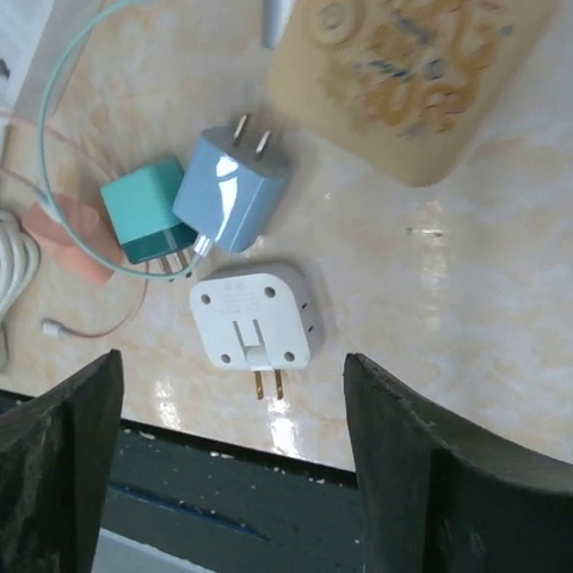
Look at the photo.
### Using the usual image convention with the origin at the top-left corner, which has a smaller row index: the blue plug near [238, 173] or the white power strip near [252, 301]? Format: JSON
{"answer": "the blue plug"}

### Calling sorted(objects, key=lambda o: o.y) on pixel coordinates with y pointing down, which is last, the blue plug or the white power strip? Format: JSON
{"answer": "the white power strip"}

